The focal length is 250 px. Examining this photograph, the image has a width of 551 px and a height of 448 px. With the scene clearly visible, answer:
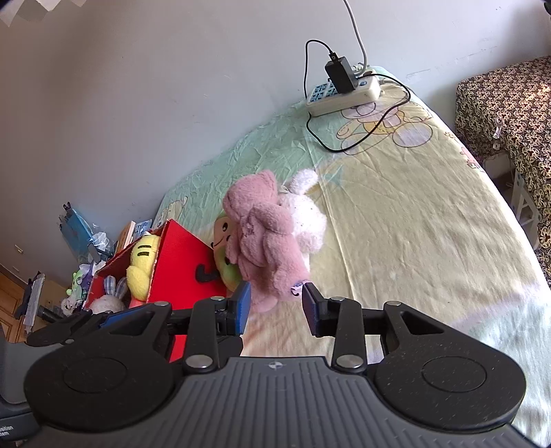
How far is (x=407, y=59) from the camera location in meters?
0.507

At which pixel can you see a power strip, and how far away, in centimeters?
[344,102], 46.2 centimeters

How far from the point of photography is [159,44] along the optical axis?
1.563 feet

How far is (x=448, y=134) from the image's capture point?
0.297m

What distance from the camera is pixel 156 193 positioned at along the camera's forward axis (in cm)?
84.5

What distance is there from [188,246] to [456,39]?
81.7cm

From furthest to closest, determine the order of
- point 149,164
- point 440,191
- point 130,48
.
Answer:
point 149,164 > point 130,48 > point 440,191

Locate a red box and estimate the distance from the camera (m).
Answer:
[183,262], 0.327 m

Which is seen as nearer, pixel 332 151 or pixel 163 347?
pixel 163 347

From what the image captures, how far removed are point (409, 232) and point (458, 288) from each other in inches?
3.48

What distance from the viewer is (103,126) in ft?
2.057

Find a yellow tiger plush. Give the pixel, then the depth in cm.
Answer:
[145,262], 29.1 cm

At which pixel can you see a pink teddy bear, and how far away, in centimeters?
(265, 238), 26.1 centimeters

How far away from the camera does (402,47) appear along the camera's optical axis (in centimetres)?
48.5

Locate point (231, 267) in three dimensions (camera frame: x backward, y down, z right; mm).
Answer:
(-322, 56, -58)

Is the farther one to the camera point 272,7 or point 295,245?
point 272,7

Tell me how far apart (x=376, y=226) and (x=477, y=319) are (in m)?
0.163

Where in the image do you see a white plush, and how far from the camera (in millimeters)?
(307,214), 294 millimeters

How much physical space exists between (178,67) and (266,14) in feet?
0.835

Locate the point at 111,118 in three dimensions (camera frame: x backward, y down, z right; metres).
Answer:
(-0.611, -0.320, -0.500)

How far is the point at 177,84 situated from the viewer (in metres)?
0.568

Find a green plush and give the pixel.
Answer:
(221, 247)

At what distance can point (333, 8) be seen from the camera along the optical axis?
431mm
